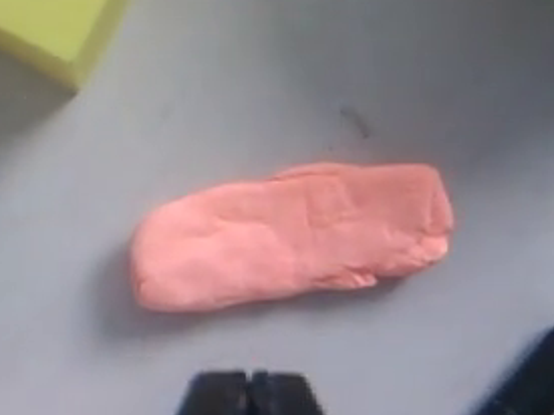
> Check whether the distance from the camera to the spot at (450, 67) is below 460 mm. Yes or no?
yes
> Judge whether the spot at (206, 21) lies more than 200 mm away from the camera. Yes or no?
yes
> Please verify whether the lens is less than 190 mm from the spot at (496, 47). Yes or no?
no
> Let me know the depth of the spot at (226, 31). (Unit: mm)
270 mm
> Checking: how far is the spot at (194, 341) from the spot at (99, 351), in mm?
25 mm
